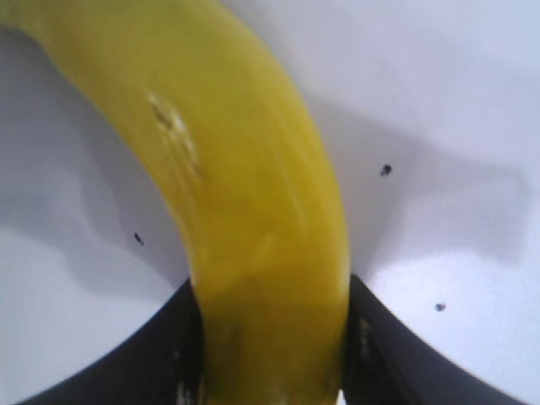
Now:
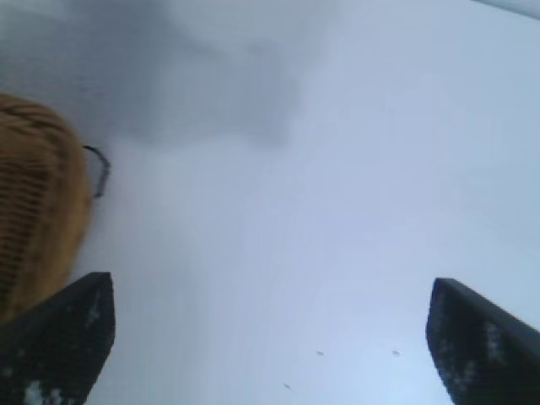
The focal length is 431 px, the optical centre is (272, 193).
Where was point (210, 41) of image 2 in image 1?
out of view
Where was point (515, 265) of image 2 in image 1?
out of view
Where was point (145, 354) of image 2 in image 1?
out of view
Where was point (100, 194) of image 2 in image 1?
out of view
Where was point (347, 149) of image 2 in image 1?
out of view
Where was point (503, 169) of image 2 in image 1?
out of view
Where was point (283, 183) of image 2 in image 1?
out of view
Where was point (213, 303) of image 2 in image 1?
out of view
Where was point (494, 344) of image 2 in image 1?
on the gripper
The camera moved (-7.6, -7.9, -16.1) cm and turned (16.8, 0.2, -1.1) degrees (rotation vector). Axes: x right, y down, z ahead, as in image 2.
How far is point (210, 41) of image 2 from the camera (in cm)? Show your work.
Match in image 1: out of view, so can't triangulate
Depth by eye ≈ 29.3 cm
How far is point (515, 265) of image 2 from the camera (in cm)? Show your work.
Match in image 1: out of view, so can't triangulate
Depth by eye ≈ 28.3 cm
